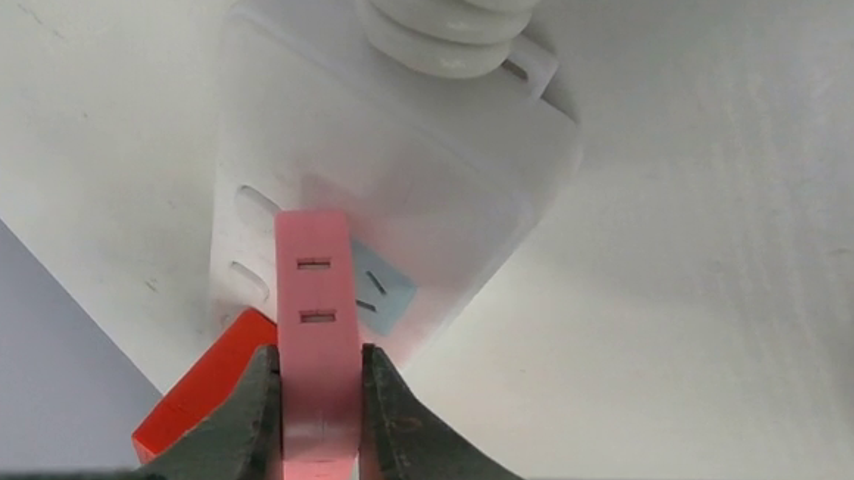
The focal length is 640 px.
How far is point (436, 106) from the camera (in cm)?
12.1
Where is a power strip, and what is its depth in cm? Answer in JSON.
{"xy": [438, 156], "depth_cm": 12.1}
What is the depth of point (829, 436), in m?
0.151
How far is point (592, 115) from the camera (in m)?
0.131
